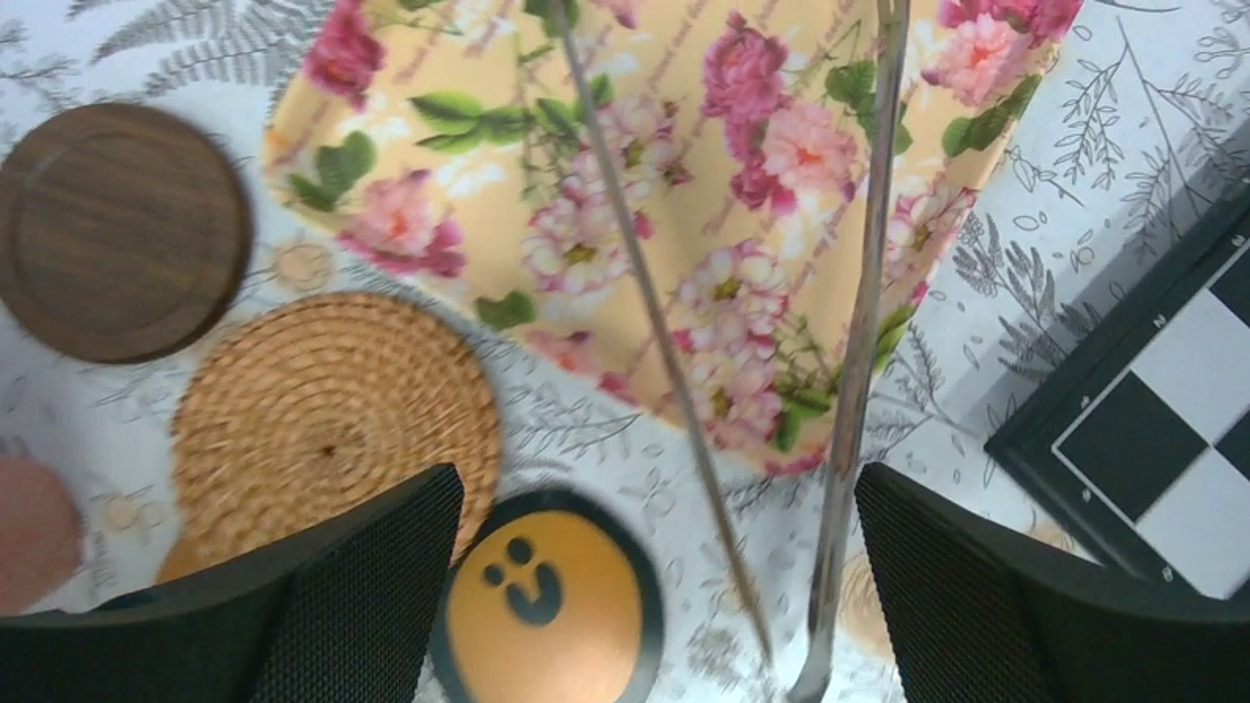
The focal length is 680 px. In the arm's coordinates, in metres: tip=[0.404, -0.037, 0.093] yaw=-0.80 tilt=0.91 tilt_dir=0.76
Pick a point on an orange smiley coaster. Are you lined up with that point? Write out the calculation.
Orange smiley coaster: at (544, 623)
Going straight down, the gripper lands at: (660, 449)
Offset right in the image ≈ -0.039 m
Offset up in the image ≈ -0.060 m
Image right, in the arm's axes = (cos(yaw), sin(yaw)) = (cos(-0.80), sin(-0.80)) = (0.697, -0.717)
Image up, in the arm's axes = (-sin(yaw), cos(yaw)) = (0.717, 0.697)
Move = offset right × image right + offset up × image up = -0.039 × (0.697, -0.717) + (-0.060) × (0.717, 0.697) = (-0.070, -0.014) m
Target = tip + move = (0.404, -0.037) + (-0.070, -0.014) = (0.334, -0.051) m
Length of the move = √((-0.070)² + (-0.014)²) = 0.071 m
Lined up (within 0.02 m)? 0.071 ≥ 0.02, so no
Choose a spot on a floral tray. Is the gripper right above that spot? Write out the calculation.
Floral tray: at (473, 174)
Going straight down, the gripper lands at: (660, 449)
Offset right in the image ≈ -0.064 m
Offset up in the image ≈ 0.093 m
Image right, in the arm's axes = (cos(yaw), sin(yaw)) = (cos(-0.80), sin(-0.80)) = (0.697, -0.717)
Image up, in the arm's axes = (-sin(yaw), cos(yaw)) = (0.717, 0.697)
Move = offset right × image right + offset up × image up = -0.064 × (0.697, -0.717) + 0.093 × (0.717, 0.697) = (0.022, 0.111) m
Target = tip + move = (0.404, -0.037) + (0.022, 0.111) = (0.426, 0.074) m
Length of the move = √(0.022² + 0.111²) = 0.113 m
Lined up (within 0.02 m)? 0.113 ≥ 0.02, so no
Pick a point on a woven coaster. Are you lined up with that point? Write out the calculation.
Woven coaster: at (331, 426)
Going straight down, the gripper lands at: (660, 449)
Offset right in the image ≈ -0.108 m
Offset up in the image ≈ 0.008 m
Image right, in the arm's axes = (cos(yaw), sin(yaw)) = (cos(-0.80), sin(-0.80)) = (0.697, -0.717)
Image up, in the arm's axes = (-sin(yaw), cos(yaw)) = (0.717, 0.697)
Move = offset right × image right + offset up × image up = -0.108 × (0.697, -0.717) + 0.008 × (0.717, 0.697) = (-0.070, 0.083) m
Target = tip + move = (0.404, -0.037) + (-0.070, 0.083) = (0.334, 0.046) m
Length of the move = √((-0.070)² + 0.083²) = 0.109 m
Lined up (within 0.02 m)? 0.109 ≥ 0.02, so no
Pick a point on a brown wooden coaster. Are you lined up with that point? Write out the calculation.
Brown wooden coaster: at (119, 230)
Going straight down, the gripper lands at: (660, 449)
Offset right in the image ≈ -0.184 m
Offset up in the image ≈ 0.073 m
Image right, in the arm's axes = (cos(yaw), sin(yaw)) = (cos(-0.80), sin(-0.80)) = (0.697, -0.717)
Image up, in the arm's axes = (-sin(yaw), cos(yaw)) = (0.717, 0.697)
Move = offset right × image right + offset up × image up = -0.184 × (0.697, -0.717) + 0.073 × (0.717, 0.697) = (-0.076, 0.183) m
Target = tip + move = (0.404, -0.037) + (-0.076, 0.183) = (0.328, 0.146) m
Length of the move = √((-0.076)² + 0.183²) = 0.198 m
Lined up (within 0.02 m)? 0.198 ≥ 0.02, so no
